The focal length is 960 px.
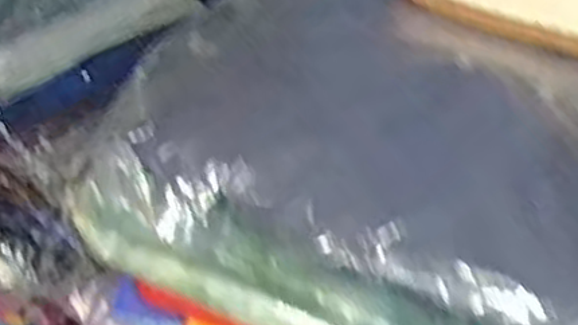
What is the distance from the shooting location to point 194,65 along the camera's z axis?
629 millimetres

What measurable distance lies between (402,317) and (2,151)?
26.3 cm

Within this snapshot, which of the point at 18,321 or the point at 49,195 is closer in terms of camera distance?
the point at 49,195

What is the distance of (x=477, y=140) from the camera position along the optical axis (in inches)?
21.22

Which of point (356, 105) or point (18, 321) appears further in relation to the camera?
point (18, 321)

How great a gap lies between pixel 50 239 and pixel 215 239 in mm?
147

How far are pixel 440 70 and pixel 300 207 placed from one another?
13.4 cm

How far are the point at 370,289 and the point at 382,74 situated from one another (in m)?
0.143

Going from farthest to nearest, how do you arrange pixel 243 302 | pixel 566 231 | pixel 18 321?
pixel 18 321 → pixel 243 302 → pixel 566 231

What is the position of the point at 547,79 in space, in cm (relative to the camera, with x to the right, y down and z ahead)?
(15.5, -5.0, 57.6)

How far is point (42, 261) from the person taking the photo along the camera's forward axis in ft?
2.089

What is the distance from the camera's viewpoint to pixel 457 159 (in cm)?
53.3

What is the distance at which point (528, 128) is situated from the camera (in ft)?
1.798

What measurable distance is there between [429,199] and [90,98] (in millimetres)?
247

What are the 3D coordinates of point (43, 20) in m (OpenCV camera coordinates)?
(-0.157, -0.091, 0.607)

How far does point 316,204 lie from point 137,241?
0.138m

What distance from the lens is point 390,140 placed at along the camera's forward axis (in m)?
0.547

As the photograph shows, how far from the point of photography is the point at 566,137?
1.790 ft

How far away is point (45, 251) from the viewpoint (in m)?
0.630

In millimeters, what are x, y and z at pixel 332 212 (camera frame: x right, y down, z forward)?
(23, 27, 517)

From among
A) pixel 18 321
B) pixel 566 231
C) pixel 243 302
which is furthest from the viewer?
pixel 18 321

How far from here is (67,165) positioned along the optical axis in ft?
1.983
